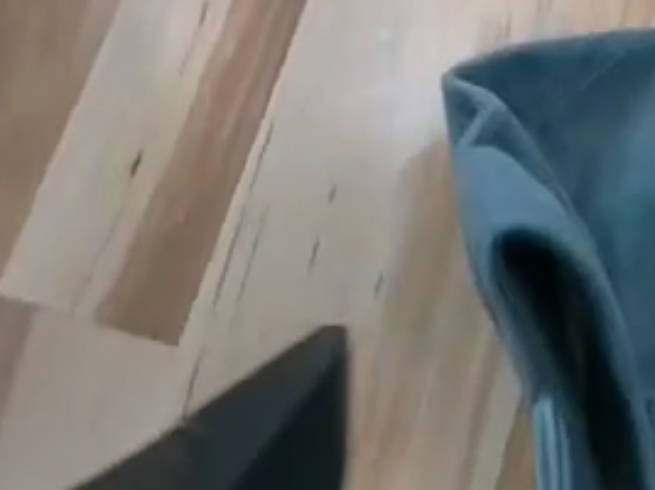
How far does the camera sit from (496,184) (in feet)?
0.496

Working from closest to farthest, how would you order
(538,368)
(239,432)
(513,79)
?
(239,432) → (538,368) → (513,79)

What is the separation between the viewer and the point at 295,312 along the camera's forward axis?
220mm

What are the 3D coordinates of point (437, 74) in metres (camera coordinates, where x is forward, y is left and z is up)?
(0.232, -0.033, 0.050)

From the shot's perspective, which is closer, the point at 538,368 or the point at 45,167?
the point at 538,368

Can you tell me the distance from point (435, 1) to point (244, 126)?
6.8 centimetres

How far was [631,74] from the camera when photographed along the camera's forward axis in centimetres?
21.4

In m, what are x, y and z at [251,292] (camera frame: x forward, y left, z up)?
(0.221, 0.019, -0.013)

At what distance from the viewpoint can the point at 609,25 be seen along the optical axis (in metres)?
0.237

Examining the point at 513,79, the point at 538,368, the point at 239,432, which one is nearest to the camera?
the point at 239,432

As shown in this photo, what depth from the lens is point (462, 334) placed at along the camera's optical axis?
0.221 metres

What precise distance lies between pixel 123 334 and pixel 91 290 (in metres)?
0.014

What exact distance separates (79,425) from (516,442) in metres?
0.113

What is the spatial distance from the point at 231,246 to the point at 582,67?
108mm

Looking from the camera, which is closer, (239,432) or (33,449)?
(239,432)

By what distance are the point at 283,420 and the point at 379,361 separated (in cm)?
14.2

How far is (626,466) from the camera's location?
0.171 m

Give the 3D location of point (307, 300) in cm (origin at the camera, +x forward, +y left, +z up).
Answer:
(22.1, 0.4, -1.5)

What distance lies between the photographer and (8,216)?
0.222 m

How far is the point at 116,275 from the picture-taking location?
0.221 metres

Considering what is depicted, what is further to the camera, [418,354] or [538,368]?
[418,354]

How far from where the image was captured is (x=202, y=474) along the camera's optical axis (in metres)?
0.070

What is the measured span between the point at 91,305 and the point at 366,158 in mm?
81
